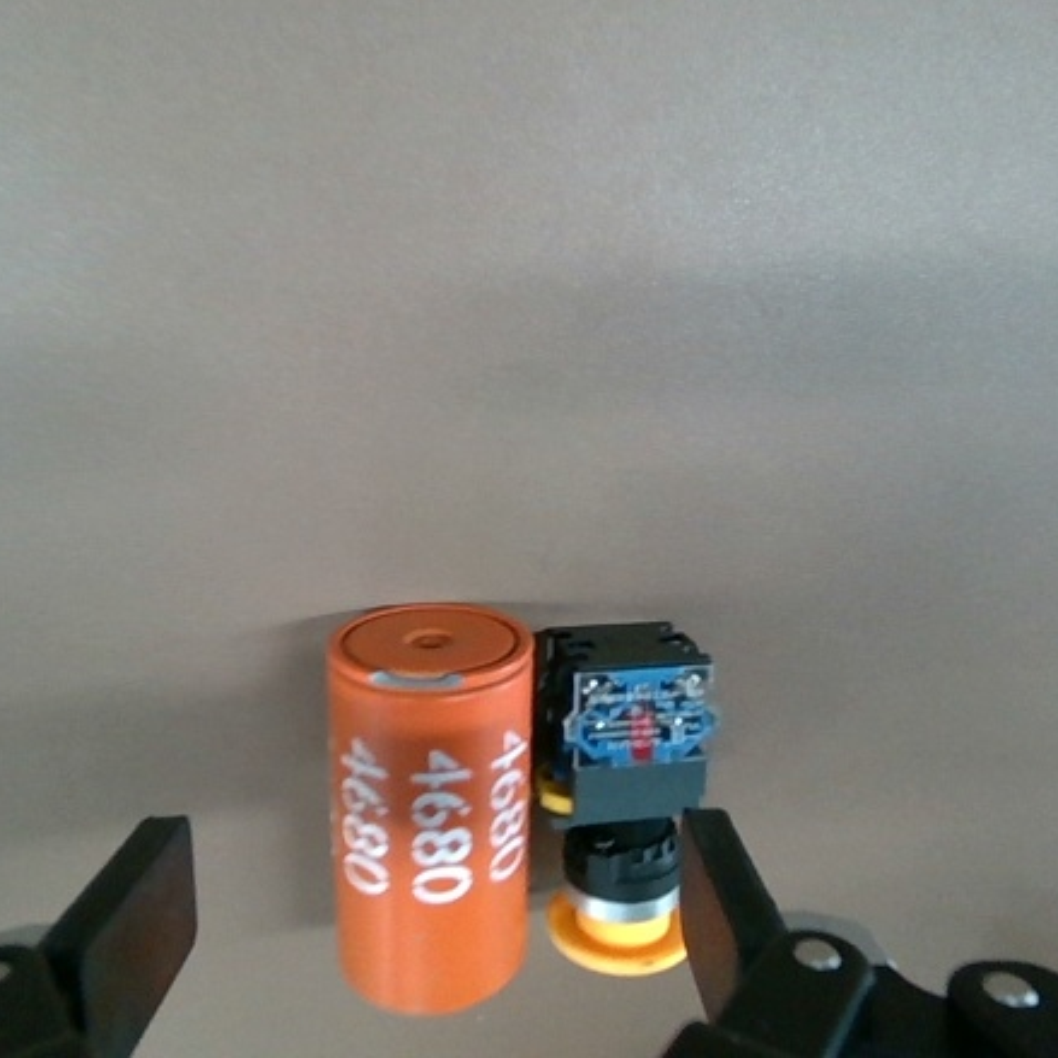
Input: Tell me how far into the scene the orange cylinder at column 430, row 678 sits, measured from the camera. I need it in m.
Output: The depth is 0.195m.
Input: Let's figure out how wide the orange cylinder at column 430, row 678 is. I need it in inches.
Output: roughly 1.7in
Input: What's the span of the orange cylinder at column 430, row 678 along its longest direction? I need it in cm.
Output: Roughly 9.0cm.
